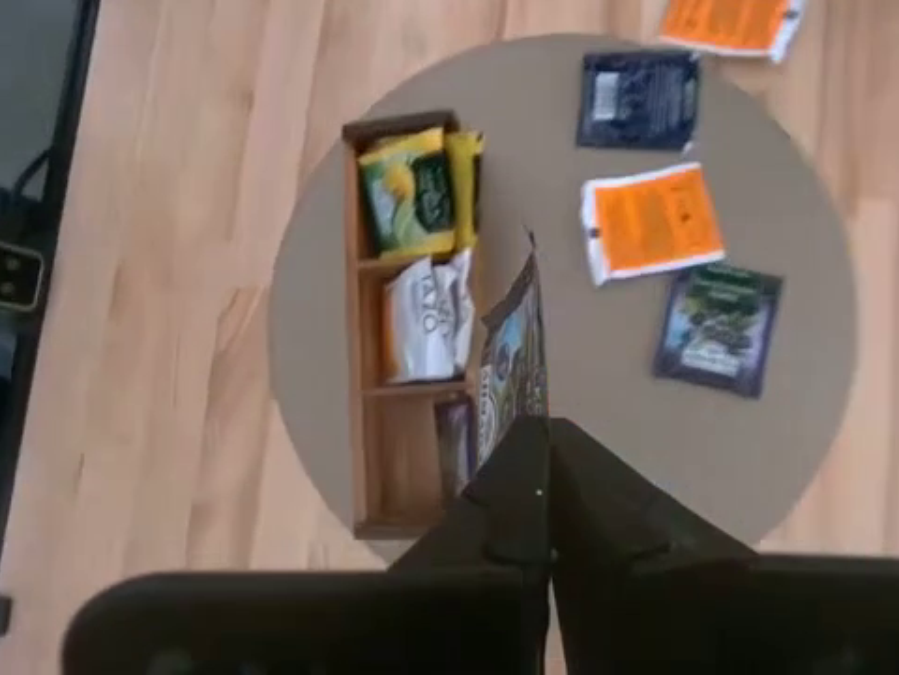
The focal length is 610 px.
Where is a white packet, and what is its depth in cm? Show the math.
Location: (418, 306)
Opposite edges: (418, 261), (418, 379)
Span in pixels = 379 - 261 = 118 px
Physical span: about 6.7 cm
Depth = focal length * physical span / span in pixels = 610 * 6.7 / 118 = 34.6 cm
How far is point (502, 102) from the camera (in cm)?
41.3
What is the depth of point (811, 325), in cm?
36.3
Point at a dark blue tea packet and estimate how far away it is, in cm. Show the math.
Location: (637, 115)
Opposite edges: (581, 100), (697, 100)
Span in pixels = 697 - 581 = 116 px
Physical span: about 7.4 cm
Depth = focal length * physical span / span in pixels = 610 * 7.4 / 116 = 38.9 cm
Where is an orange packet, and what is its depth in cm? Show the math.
Location: (650, 227)
Opposite edges: (585, 234), (712, 210)
Span in pixels = sqrt((712 - 585)^2 + (234 - 210)^2) = 129 px
Physical span: about 8.0 cm
Depth = focal length * physical span / span in pixels = 610 * 8.0 / 129 = 37.8 cm
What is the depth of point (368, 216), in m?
0.37
